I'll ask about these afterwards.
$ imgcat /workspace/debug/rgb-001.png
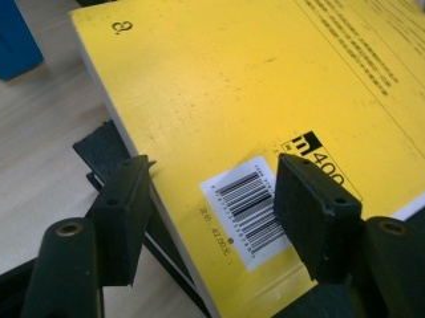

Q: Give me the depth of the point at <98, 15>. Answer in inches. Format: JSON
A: {"value_in": 5.3}
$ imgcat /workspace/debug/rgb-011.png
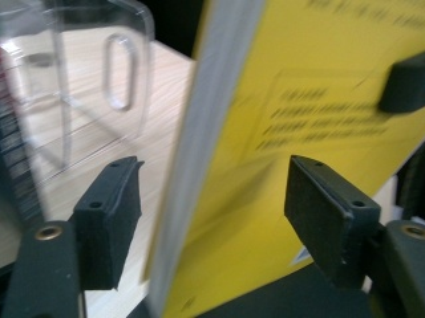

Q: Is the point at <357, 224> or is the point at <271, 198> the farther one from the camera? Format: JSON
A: {"value": "point at <271, 198>"}
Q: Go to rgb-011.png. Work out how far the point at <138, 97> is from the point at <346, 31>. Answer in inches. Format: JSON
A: {"value_in": 8.4}
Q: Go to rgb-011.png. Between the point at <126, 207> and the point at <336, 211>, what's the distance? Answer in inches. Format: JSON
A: {"value_in": 2.2}
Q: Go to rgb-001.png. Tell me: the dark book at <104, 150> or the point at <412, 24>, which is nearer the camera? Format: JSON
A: {"value": "dark book at <104, 150>"}
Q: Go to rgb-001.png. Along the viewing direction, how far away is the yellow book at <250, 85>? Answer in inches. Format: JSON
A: {"value_in": 5.0}
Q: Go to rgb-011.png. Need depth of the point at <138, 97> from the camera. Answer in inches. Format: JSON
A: {"value_in": 10.9}
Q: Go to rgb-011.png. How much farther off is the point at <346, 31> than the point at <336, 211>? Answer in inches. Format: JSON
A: {"value_in": 1.0}
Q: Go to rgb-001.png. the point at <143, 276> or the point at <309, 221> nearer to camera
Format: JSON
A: {"value": "point at <309, 221>"}
